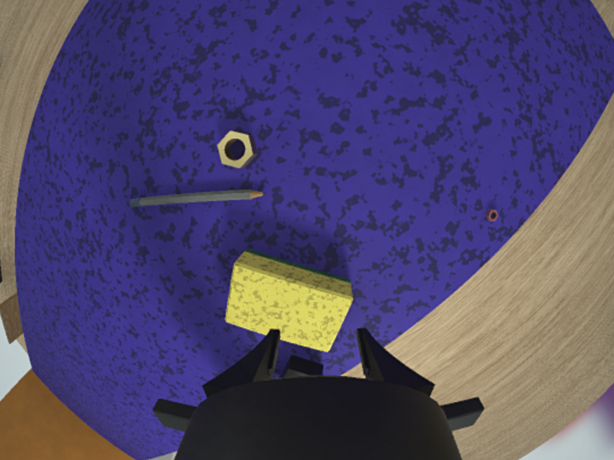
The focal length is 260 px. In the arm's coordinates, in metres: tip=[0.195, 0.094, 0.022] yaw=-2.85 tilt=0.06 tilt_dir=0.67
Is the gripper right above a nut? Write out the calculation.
Nut: at (227, 148)
Where the gripper would land: (325, 240)
Gap right in the image ≈ -0.074 m
Gap up in the image ≈ 0.077 m
Image right, in the arm's axes = (cos(yaw), sin(yaw)) = (cos(-2.85), sin(-2.85)) = (-0.958, -0.287)
Image up, in the arm's axes = (-sin(yaw), cos(yaw)) = (0.287, -0.958)
Move = gap right · image right + gap up · image up = -0.074 · (-0.958, -0.287) + 0.077 · (0.287, -0.958) = (0.093, -0.053) m
Target = tip + move = (0.195, 0.094) + (0.093, -0.053) = (0.288, 0.041) m
Length of the move = √(0.093² + (-0.053)²) = 0.107 m
Lined up (within 0.02 m)? 0.107 ≥ 0.02, so no
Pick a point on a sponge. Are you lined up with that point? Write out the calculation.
Sponge: at (287, 300)
Where the gripper would land: (325, 240)
Gap right in the image ≈ -0.029 m
Gap up in the image ≈ -0.039 m
Image right, in the arm's axes = (cos(yaw), sin(yaw)) = (cos(-2.85), sin(-2.85)) = (-0.958, -0.287)
Image up, in the arm's axes = (-sin(yaw), cos(yaw)) = (0.287, -0.958)
Move = gap right · image right + gap up · image up = -0.029 · (-0.958, -0.287) + (-0.039) · (0.287, -0.958) = (0.017, 0.046) m
Target = tip + move = (0.195, 0.094) + (0.017, 0.046) = (0.212, 0.140) m
Length of the move = √(0.017² + 0.046²) = 0.049 m
Lined up (within 0.02 m)? 0.049 ≥ 0.02, so no
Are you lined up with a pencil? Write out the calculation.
Pencil: at (196, 198)
Where the gripper would land: (325, 240)
Gap right in the image ≈ -0.105 m
Gap up in the image ≈ 0.039 m
Image right, in the arm's axes = (cos(yaw), sin(yaw)) = (cos(-2.85), sin(-2.85)) = (-0.958, -0.287)
Image up, in the arm's axes = (-sin(yaw), cos(yaw)) = (0.287, -0.958)
Move = gap right · image right + gap up · image up = -0.105 · (-0.958, -0.287) + 0.039 · (0.287, -0.958) = (0.112, -0.007) m
Target = tip + move = (0.195, 0.094) + (0.112, -0.007) = (0.307, 0.087) m
Length of the move = √(0.112² + (-0.007)²) = 0.112 m
Lined up (within 0.02 m)? 0.112 ≥ 0.02, so no
